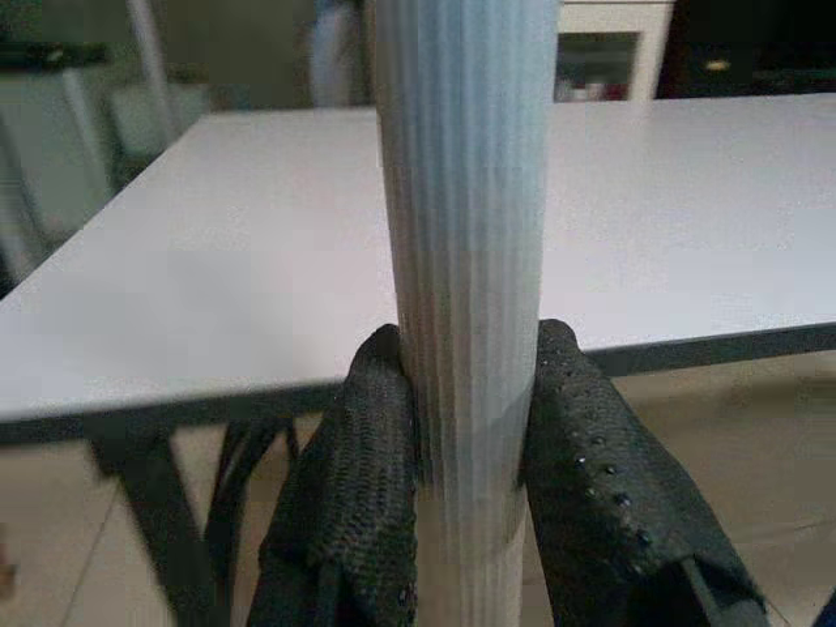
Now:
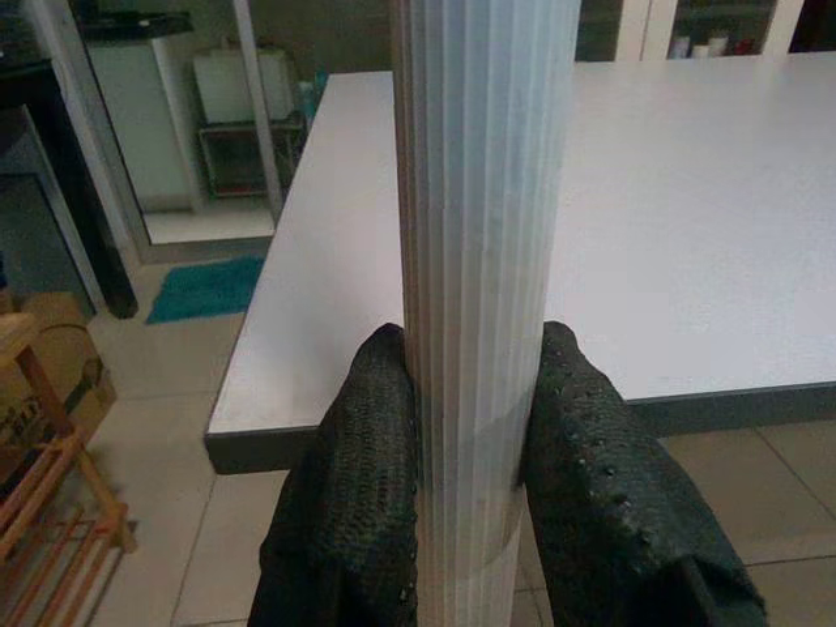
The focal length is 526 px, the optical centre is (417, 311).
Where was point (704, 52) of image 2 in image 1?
[582, 96]
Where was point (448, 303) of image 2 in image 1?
moved
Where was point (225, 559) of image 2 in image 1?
[111, 593]
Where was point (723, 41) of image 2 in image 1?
[598, 86]
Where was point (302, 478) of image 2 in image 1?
on the gripper
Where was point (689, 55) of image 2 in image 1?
[569, 98]
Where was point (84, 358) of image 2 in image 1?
out of view
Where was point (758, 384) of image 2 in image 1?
hidden
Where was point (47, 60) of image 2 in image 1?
out of view
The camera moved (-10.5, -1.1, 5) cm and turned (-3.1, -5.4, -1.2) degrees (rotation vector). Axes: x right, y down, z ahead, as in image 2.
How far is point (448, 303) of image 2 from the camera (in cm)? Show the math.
Match in image 1: it moved, so can't triangulate
Estimated depth ≈ 6.8 cm
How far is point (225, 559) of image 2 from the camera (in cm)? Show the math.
Match in image 1: (111, 593)
Lens distortion: small
With the camera's turn undone = (111, 593) rotated by (3.1, 5.4, 1.2) degrees = (176, 540)
Shift in x = 176 - 225 = -49 px
Pixels from centre = 176 - 417 = -241 px
Depth = (focal length · move right - pixels from centre · move ahead) / shift = (526 · (-10.5) - (-241) · 5) / (-49) = (-5523 - (-1205)) / (-49) = -4318 / (-49) = 88.1 cm
